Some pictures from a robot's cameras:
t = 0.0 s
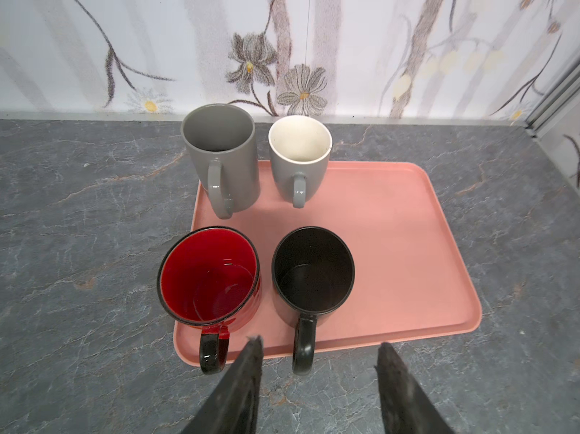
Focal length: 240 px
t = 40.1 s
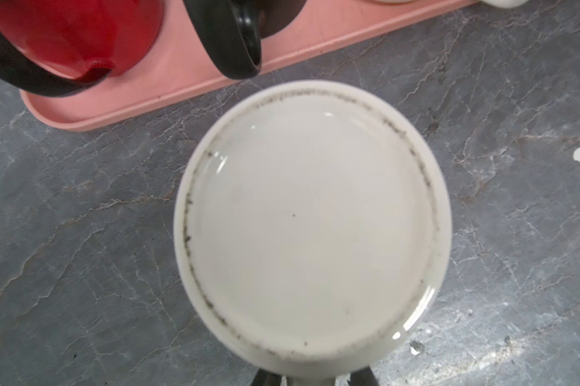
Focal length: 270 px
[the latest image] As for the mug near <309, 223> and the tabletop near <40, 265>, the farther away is the tabletop.
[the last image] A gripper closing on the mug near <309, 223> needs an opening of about 7.7cm.
